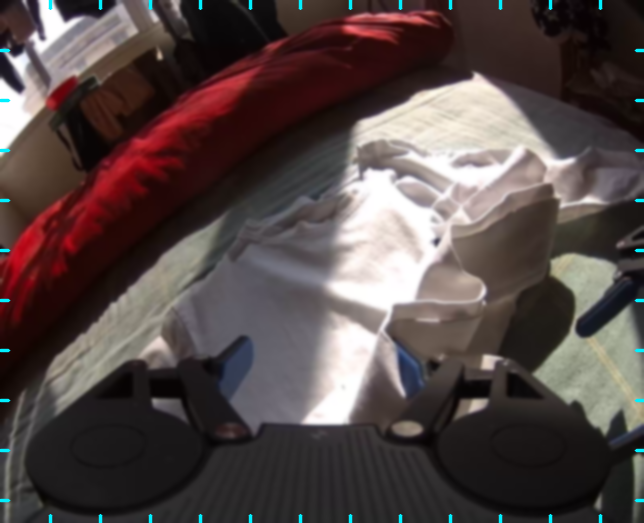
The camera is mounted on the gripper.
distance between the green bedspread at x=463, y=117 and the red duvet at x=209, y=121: 42.4 cm
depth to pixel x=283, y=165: 44.5 cm
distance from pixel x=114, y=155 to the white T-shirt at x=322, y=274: 77.6 cm
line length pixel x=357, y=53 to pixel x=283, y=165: 31.4 cm
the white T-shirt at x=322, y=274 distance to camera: 28.4 cm
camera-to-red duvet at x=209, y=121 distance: 45.1 cm
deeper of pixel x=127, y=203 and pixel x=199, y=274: Pixel x=127, y=203
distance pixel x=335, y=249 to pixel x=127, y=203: 38.1 cm
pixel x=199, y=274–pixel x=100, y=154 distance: 141.2 cm
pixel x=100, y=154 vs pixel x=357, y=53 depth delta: 67.8 cm
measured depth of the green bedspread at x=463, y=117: 39.5 cm
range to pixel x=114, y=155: 66.5 cm
